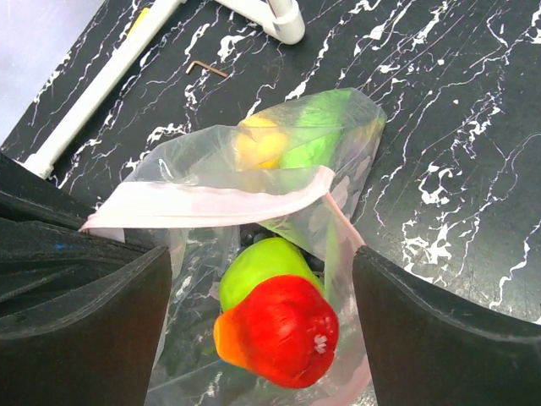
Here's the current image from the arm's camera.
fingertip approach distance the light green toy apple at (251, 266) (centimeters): 5.7
